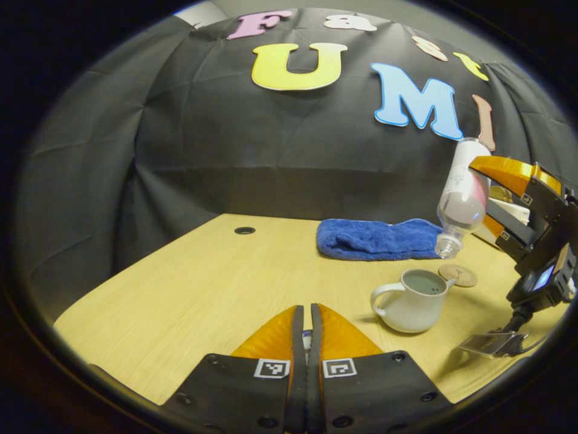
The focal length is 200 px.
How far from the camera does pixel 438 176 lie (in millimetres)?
535

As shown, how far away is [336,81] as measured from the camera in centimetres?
49.1

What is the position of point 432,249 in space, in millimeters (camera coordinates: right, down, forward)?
(336, 86, 359)

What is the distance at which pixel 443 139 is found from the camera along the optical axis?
0.489 metres

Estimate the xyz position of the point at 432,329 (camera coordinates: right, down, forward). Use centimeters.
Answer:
(18.3, 16.7, 15.7)

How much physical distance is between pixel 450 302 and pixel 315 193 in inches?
19.95

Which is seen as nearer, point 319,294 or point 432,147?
point 319,294

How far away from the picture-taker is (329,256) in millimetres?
390

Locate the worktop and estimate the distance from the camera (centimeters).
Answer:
[208,283], 27.6 centimeters

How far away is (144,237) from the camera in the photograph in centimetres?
65.4

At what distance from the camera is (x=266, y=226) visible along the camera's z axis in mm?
573

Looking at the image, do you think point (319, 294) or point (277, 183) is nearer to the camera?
point (319, 294)

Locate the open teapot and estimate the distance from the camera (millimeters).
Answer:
[415,300], 161 millimeters

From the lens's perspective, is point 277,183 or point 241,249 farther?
point 277,183

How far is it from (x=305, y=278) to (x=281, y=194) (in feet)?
1.243

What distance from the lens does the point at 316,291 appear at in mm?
272

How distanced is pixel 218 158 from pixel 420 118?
72.5 centimetres

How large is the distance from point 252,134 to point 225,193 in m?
0.243

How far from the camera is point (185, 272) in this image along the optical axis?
0.301 metres
